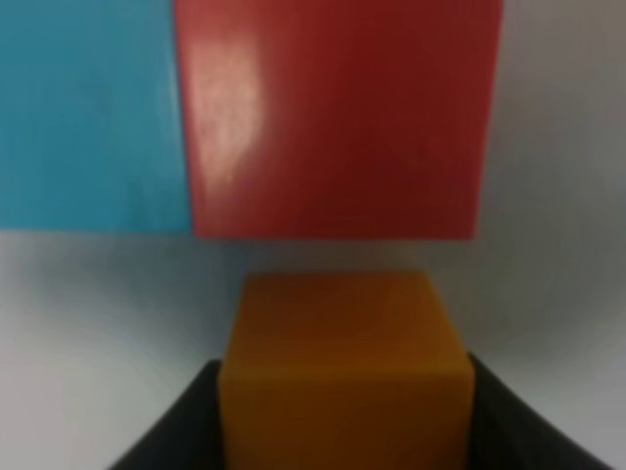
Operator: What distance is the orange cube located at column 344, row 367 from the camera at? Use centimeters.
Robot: Close to 9.5 cm.
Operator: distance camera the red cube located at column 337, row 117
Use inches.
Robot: Roughly 3.1 in.
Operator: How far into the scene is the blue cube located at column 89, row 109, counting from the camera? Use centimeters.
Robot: I'd estimate 8.1 cm.
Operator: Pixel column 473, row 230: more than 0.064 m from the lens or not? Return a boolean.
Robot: True
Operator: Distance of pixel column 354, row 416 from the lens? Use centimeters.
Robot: That's 9.6 cm.
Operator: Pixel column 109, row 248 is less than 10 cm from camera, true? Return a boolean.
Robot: False
